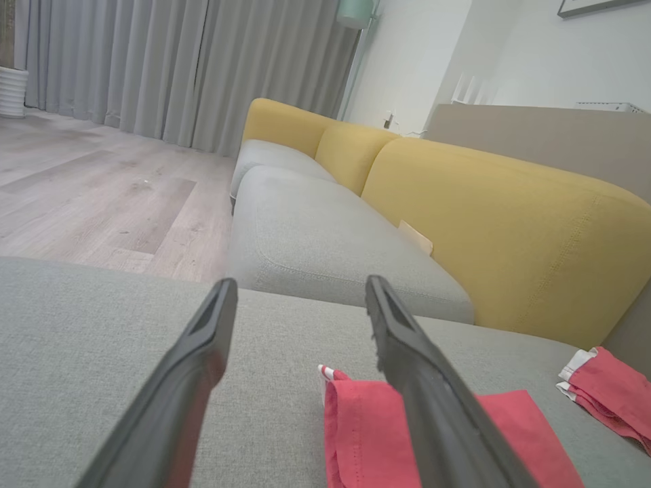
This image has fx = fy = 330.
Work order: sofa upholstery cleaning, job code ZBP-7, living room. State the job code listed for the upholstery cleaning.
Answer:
The job code is ZBP-7.
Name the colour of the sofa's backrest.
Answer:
The sofa's backrest is yellow.
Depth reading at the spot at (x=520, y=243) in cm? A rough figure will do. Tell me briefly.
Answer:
The depth is 80 cm.
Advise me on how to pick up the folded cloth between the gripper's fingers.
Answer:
Pinch it gently, keeping the folds together.
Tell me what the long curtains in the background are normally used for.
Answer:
They are normally used to cover a window, blocking light and giving privacy.
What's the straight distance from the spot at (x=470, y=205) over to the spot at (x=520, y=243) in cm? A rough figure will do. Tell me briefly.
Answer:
Looks like 22 cm.
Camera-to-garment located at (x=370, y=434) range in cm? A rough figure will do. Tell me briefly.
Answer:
22 cm, roughly.
